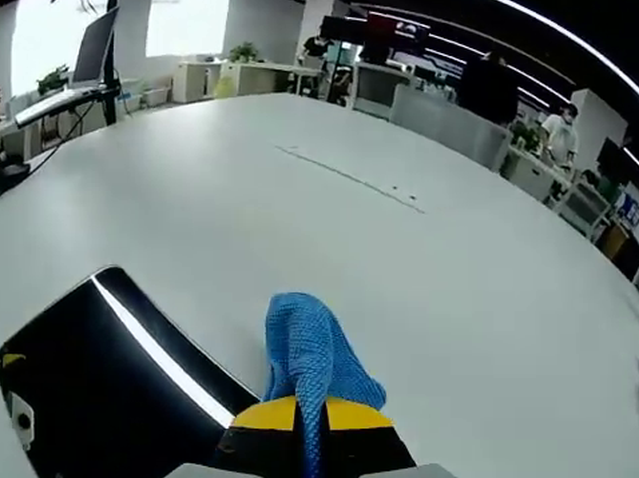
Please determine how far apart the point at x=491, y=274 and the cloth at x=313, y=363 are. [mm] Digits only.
311
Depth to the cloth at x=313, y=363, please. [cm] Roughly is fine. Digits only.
11
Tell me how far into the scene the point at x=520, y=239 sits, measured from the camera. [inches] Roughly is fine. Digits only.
17
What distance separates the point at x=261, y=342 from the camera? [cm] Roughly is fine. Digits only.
18
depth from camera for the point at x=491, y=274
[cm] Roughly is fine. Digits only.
32
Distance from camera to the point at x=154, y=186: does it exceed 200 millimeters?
Yes
